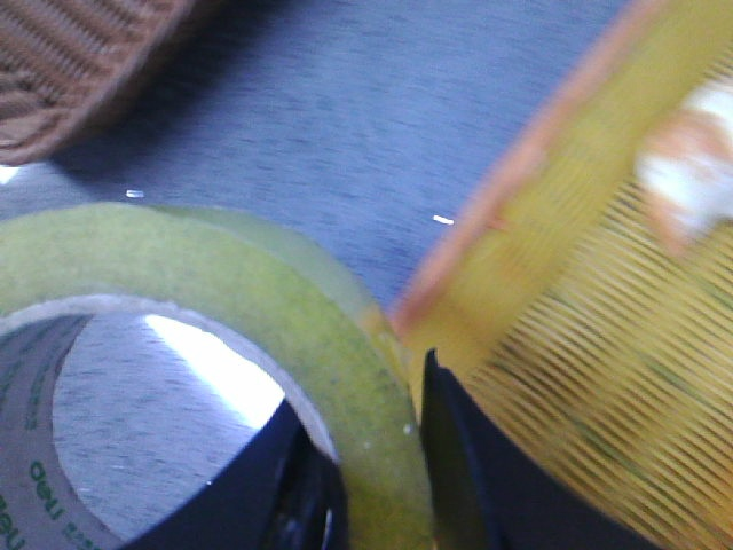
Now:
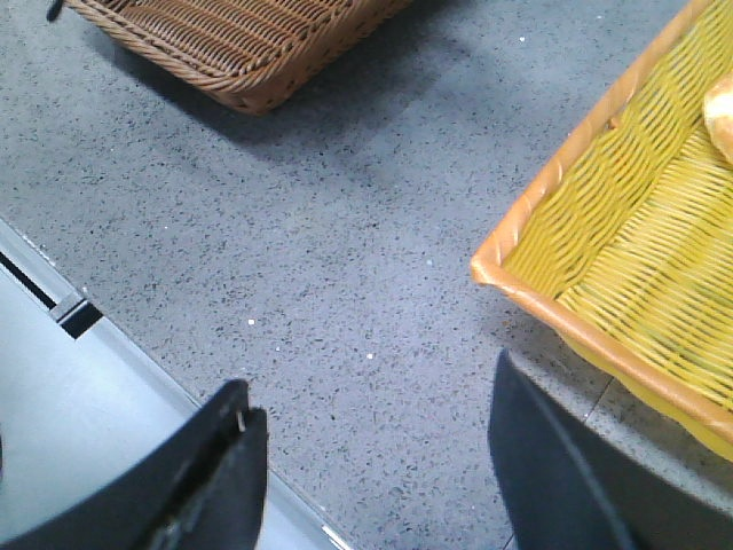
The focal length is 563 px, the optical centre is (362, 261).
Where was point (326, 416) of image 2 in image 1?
out of view
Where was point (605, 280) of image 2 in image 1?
hidden
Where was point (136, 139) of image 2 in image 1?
out of view
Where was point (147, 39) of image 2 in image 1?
out of view
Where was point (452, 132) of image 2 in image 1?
[333, 164]
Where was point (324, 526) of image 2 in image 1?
out of view
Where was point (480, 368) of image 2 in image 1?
hidden
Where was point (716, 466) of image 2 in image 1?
out of view
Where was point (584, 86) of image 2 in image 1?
[512, 87]
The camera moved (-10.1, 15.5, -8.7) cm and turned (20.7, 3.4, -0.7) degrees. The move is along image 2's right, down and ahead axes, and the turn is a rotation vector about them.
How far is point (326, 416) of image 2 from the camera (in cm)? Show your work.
Match in image 1: out of view, so can't triangulate
Depth by eye ≈ 29.9 cm
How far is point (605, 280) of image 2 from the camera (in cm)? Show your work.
Match in image 1: hidden, so can't triangulate
Depth by eye ≈ 31.9 cm
